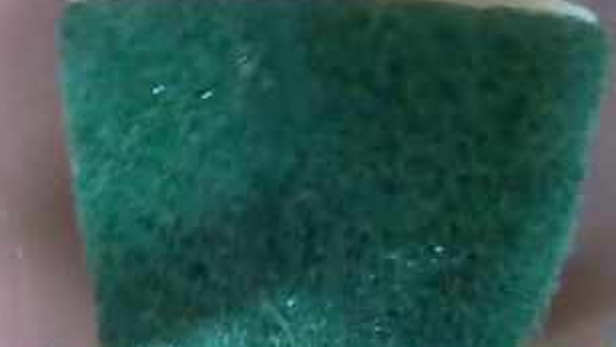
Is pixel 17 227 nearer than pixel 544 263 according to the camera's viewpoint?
No

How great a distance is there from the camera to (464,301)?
0.075 m

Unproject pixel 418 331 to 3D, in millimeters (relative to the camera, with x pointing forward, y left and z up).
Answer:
(77, -13, -18)

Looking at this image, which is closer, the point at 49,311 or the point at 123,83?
the point at 123,83

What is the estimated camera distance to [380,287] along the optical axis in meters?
0.074

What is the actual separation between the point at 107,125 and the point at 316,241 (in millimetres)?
26

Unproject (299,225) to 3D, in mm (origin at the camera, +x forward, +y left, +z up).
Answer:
(72, 1, -6)

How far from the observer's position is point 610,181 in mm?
97

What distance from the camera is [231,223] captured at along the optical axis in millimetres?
73

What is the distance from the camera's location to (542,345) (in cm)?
10.8

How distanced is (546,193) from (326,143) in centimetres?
2.4

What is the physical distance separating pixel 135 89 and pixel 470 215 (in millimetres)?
38

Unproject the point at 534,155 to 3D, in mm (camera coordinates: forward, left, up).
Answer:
(67, -23, 2)

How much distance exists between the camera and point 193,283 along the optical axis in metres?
0.076

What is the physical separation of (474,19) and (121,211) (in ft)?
0.143

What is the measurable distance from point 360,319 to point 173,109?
1.27 inches

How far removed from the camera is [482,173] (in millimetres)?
68

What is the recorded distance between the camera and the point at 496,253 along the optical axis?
0.072 meters

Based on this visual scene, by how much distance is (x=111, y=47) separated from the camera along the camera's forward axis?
2.60 inches
